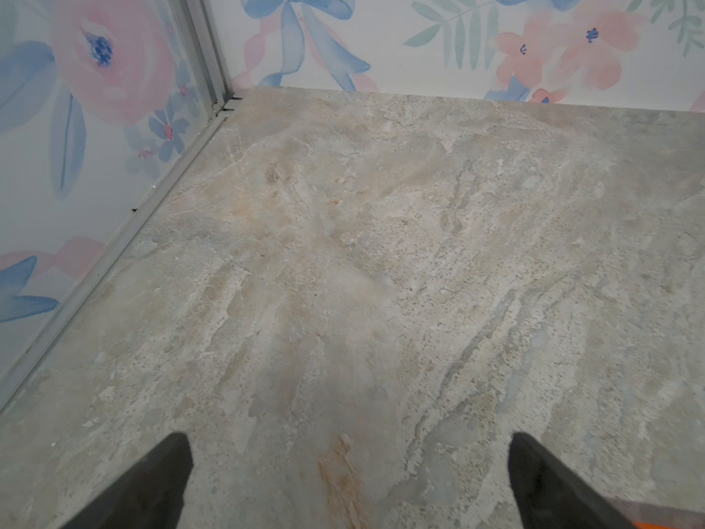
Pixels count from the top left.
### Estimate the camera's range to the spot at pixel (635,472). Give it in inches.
Maybe 6.6 in.

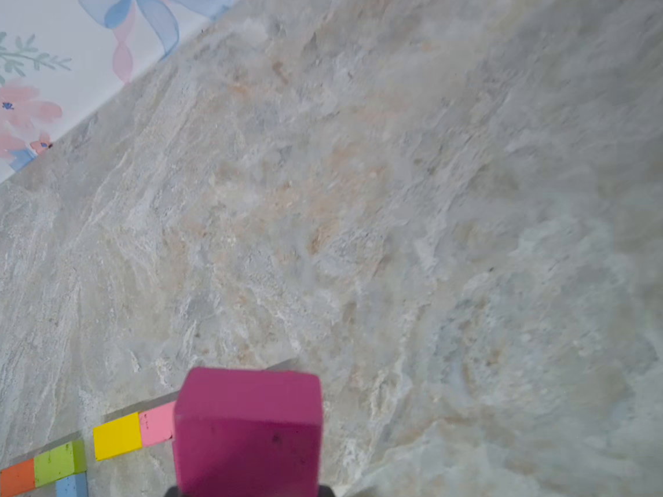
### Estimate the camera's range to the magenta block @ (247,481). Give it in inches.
Maybe 2.8 in.

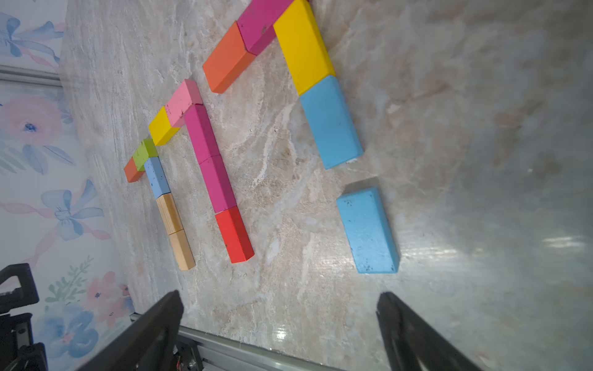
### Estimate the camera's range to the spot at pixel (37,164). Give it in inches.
Maybe 22.8 in.

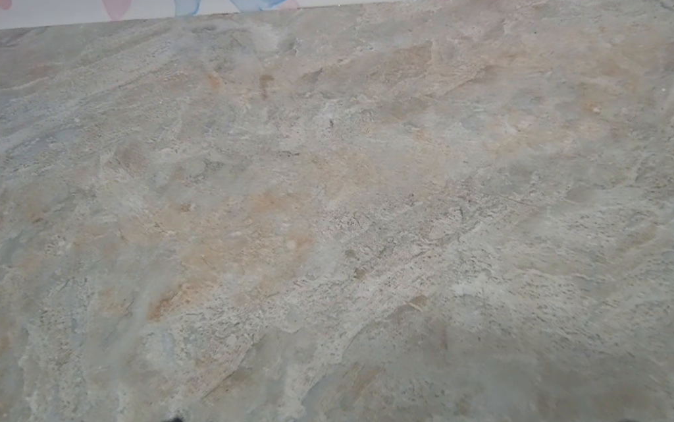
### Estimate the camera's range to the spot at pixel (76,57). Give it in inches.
Maybe 17.0 in.

